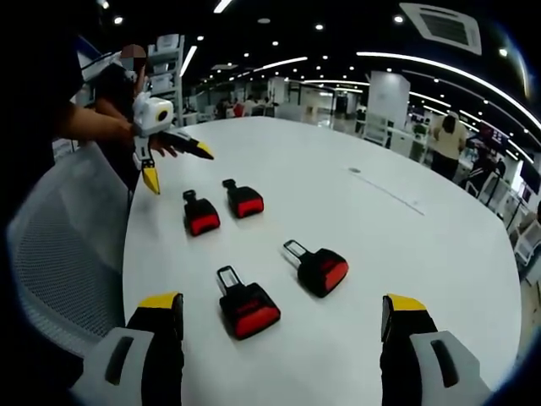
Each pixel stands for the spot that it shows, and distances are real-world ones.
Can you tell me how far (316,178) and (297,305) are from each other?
1.102 ft

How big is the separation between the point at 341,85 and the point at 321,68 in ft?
3.08

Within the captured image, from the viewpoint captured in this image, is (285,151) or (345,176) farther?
(285,151)

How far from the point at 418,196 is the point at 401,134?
2559 mm

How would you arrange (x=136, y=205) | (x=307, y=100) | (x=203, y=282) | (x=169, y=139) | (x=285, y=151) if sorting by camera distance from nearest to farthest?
(x=203, y=282) → (x=169, y=139) → (x=136, y=205) → (x=285, y=151) → (x=307, y=100)

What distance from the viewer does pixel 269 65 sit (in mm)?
4837

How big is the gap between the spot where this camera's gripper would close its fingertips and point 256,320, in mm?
54

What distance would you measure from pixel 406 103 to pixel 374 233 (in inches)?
218.16

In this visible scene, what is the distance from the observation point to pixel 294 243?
9.87 inches

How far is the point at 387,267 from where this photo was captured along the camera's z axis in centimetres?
21.9

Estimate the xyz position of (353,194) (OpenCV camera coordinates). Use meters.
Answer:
(0.179, -0.036, 0.391)

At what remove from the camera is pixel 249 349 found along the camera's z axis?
0.14 metres

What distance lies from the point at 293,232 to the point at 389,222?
199mm

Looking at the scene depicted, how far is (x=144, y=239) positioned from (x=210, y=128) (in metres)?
1.14

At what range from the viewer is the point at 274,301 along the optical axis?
185mm

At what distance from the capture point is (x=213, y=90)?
16.857ft

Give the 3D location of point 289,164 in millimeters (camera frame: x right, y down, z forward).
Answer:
(38, -135, 525)

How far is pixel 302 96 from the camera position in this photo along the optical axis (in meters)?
5.27

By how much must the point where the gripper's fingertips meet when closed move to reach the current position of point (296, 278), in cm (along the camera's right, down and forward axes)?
(2.0, 2.5, 8.6)

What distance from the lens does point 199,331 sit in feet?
0.47

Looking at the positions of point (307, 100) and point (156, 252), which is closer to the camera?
point (156, 252)

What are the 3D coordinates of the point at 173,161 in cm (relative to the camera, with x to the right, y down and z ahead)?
(-38.0, -17.8, 56.7)

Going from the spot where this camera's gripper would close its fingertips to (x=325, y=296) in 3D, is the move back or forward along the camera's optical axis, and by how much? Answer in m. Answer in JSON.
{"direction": "forward", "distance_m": 0.061}

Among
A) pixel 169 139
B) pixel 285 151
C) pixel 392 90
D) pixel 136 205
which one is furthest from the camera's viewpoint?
pixel 392 90

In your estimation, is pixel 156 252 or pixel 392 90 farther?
pixel 392 90

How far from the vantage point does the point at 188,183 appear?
41.4 cm

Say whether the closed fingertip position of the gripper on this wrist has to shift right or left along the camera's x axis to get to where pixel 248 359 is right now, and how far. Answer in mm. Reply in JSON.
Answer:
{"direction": "left", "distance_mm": 31}
